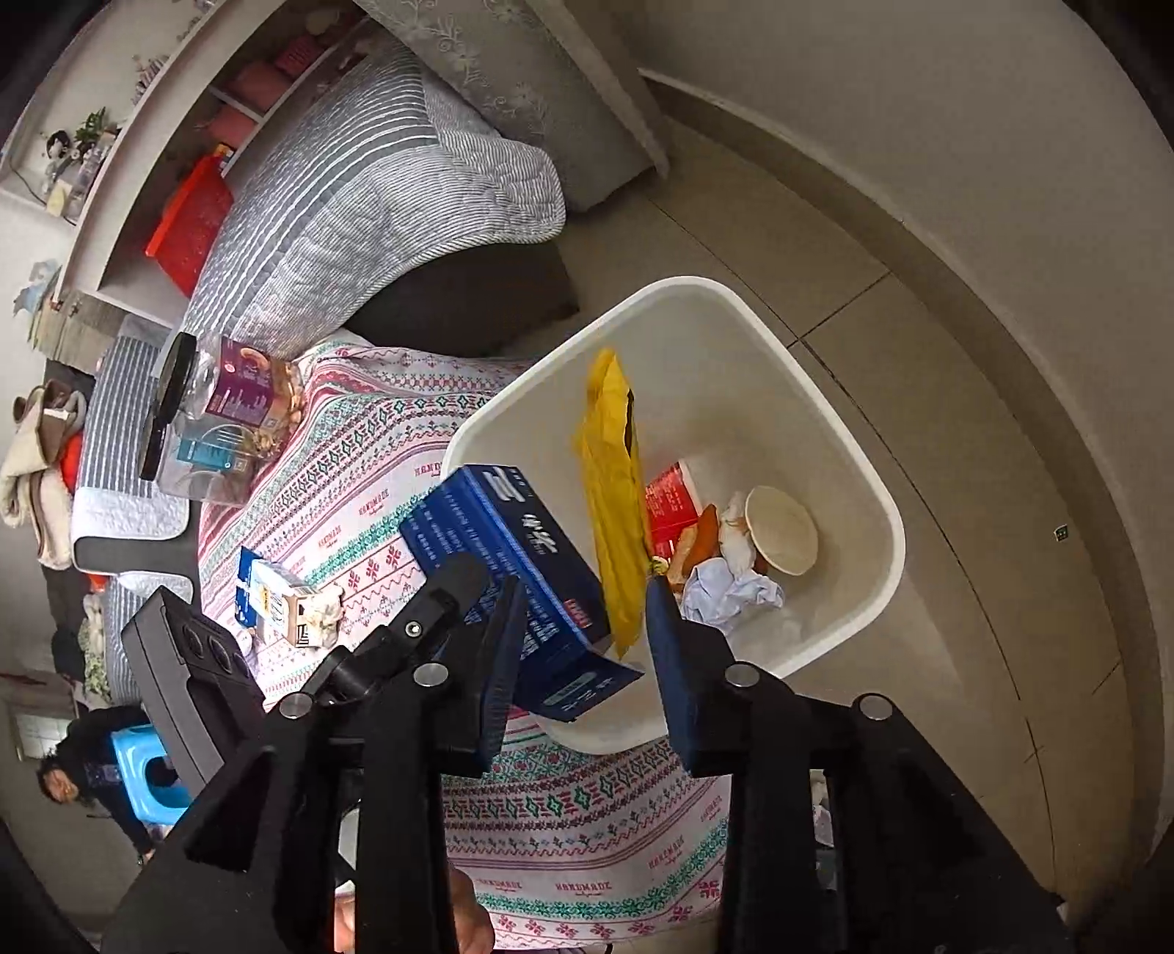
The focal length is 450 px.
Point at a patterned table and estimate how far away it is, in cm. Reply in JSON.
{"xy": [353, 507], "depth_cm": 34.0}
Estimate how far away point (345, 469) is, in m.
0.360
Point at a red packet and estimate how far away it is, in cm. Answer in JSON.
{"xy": [670, 503], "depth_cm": 43.1}
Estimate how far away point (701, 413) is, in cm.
37.6
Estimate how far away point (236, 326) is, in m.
0.365
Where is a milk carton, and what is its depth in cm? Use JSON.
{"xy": [283, 599], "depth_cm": 32.2}
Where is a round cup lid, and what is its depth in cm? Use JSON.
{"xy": [782, 529], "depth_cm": 36.4}
